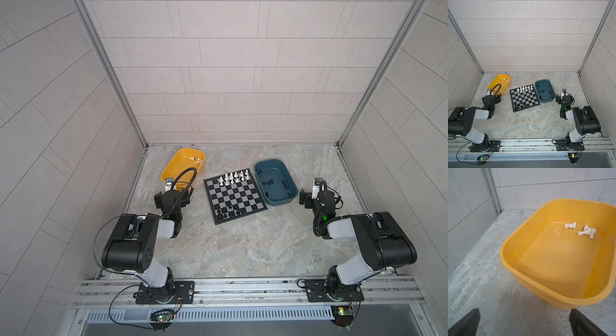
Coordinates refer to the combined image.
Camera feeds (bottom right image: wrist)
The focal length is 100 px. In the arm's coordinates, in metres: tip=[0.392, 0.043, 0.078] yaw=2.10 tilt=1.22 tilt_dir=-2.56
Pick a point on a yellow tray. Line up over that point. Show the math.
Yellow tray: at (554, 297)
Spot straight below the gripper: (529, 327)
Offset right in the image ≈ 0.034 m
Offset up in the image ≈ 0.015 m
Image right, in the arm's axes = (cos(yaw), sin(yaw)) = (cos(2.10), sin(2.10)) = (-0.505, 0.863)
Image up, in the arm's axes = (-sin(yaw), cos(yaw)) = (-0.863, -0.505)
Move = offset right * image right + offset up * image up = 0.034 * (-0.505, 0.863) + 0.015 * (-0.863, -0.505) = (-0.030, 0.022) m
Target = tip + move = (0.392, 0.043) + (-0.030, 0.022) = (0.362, 0.065) m
Length of the move = sqrt((-0.030)^2 + 0.022^2) = 0.037 m
Already lined up (within 0.02 m)? 0.037 >= 0.02, so no
